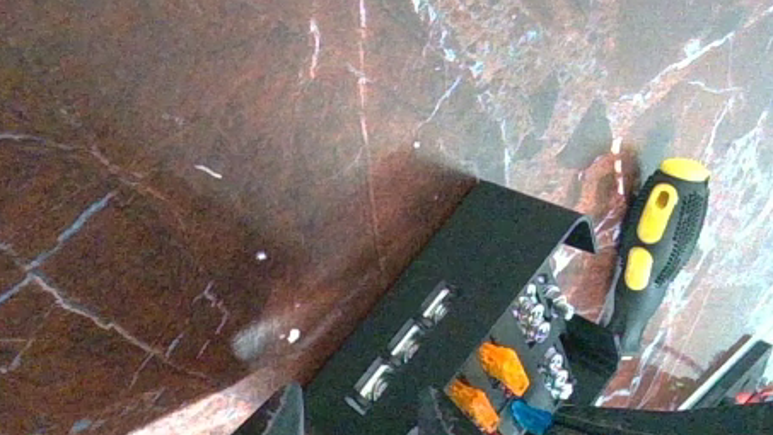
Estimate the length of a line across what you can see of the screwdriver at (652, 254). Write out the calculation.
Real size ≈ 2.4 cm
Edges: (622, 237), (679, 269)
Apparent size = √((679 − 622)² + (269 − 237)²) = 65 px
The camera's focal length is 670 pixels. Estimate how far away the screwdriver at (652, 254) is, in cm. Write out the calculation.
Distance = focal length × real size / apparent size = 670 × 2.4 / 65 = 24.7 cm
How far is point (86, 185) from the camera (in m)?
0.111
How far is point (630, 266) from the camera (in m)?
0.257
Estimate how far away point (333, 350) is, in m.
0.173
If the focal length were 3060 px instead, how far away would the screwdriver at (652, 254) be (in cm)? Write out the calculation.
Distance = focal length × real size / apparent size = 3060 × 2.4 / 65 = 113.0 cm
